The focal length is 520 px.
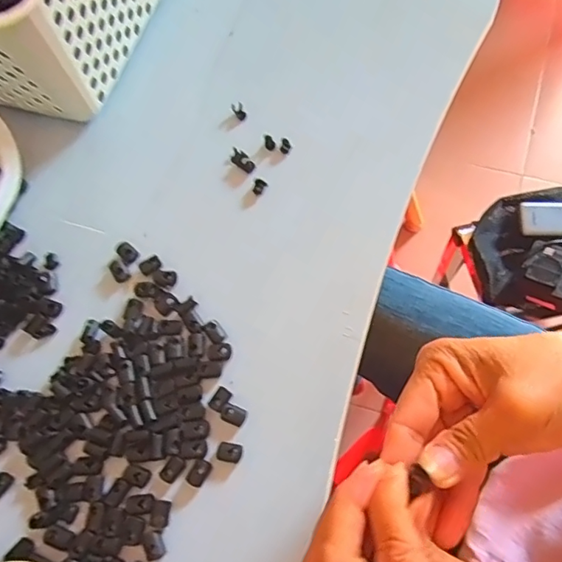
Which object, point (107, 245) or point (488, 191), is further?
point (488, 191)

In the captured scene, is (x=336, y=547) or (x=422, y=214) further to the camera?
(x=422, y=214)

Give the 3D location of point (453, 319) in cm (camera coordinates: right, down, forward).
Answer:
(14.9, 3.3, 43.2)

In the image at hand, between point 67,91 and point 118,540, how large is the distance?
297 millimetres

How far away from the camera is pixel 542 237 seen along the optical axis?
68.6 centimetres

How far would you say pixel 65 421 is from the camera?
0.33 m

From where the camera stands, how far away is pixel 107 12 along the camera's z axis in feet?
1.28

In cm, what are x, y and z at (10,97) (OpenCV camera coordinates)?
(-20.3, -13.8, 41.6)

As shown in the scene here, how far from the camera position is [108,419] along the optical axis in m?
0.33

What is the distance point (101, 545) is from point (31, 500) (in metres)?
0.05

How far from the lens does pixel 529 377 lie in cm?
23.1

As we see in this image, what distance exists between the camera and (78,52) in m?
0.37

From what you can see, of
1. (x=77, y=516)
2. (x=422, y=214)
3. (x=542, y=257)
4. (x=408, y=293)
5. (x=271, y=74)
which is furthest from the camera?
(x=422, y=214)

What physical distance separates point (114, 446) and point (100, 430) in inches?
0.55

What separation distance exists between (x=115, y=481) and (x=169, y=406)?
0.169 feet

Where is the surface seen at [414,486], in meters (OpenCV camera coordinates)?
(0.061, 0.093, 0.229)

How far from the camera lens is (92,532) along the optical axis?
303 millimetres

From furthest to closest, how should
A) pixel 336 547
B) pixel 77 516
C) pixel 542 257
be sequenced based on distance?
pixel 542 257, pixel 77 516, pixel 336 547

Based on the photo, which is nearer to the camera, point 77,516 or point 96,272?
point 77,516

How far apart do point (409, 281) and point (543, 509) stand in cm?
20.9

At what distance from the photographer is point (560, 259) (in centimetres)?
65.4

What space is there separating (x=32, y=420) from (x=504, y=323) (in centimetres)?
36.4

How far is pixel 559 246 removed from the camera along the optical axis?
663mm
